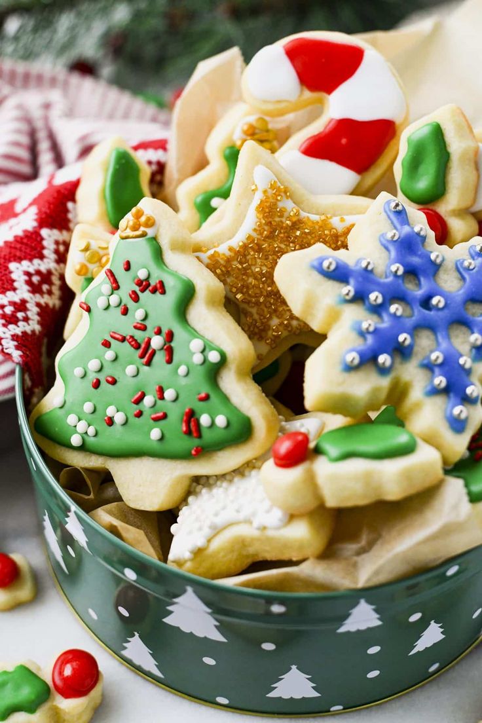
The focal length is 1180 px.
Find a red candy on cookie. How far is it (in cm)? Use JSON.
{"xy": [75, 674], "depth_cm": 32.5}
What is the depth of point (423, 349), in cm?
30.3
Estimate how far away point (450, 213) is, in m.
0.344
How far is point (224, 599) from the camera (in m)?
0.294
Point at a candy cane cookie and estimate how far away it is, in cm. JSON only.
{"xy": [343, 101], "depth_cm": 35.9}
